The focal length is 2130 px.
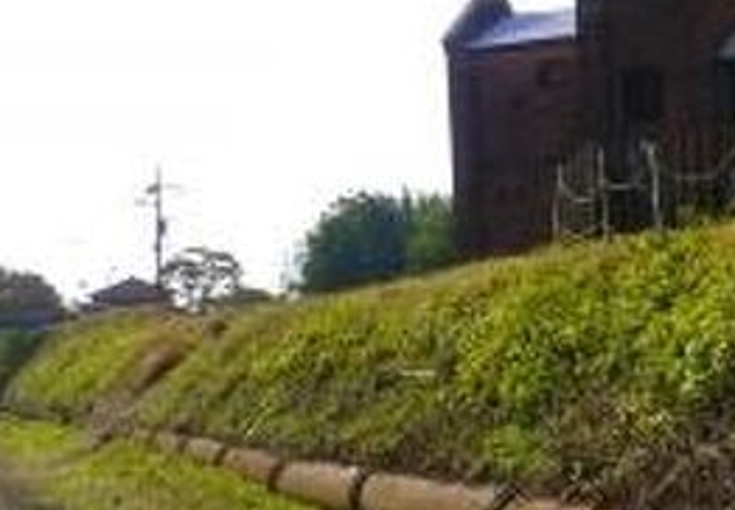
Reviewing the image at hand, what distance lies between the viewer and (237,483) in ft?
89.8

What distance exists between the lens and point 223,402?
35.1 m

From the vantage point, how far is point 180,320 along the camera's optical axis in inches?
2462

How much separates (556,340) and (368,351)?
8.46 metres

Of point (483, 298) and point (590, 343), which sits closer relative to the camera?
point (590, 343)

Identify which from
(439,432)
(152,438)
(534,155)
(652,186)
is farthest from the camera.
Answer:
(534,155)

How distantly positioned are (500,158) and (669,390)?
38704mm

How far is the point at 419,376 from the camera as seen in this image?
868 inches

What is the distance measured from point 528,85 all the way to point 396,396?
30.5 metres

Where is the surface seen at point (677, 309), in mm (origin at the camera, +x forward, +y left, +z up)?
(15049, -2207, -390)

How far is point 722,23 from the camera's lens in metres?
43.9

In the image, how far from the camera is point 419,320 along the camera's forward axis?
23.7m

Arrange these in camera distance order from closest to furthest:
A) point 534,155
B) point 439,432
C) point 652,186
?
1. point 439,432
2. point 652,186
3. point 534,155

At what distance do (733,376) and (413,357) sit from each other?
397 inches

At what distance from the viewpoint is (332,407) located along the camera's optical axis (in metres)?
25.9

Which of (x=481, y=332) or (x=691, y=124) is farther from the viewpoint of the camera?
(x=691, y=124)

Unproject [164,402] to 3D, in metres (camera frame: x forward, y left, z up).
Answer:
(42.25, 3.98, -2.89)

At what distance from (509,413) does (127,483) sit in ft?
56.3

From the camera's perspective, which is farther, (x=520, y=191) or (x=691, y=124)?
(x=520, y=191)

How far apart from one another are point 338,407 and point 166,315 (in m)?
48.5

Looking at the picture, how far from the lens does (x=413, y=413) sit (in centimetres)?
2136

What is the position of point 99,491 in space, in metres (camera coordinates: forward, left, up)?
(33.97, 4.21, -3.74)

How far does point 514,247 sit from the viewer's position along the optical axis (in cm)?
5032
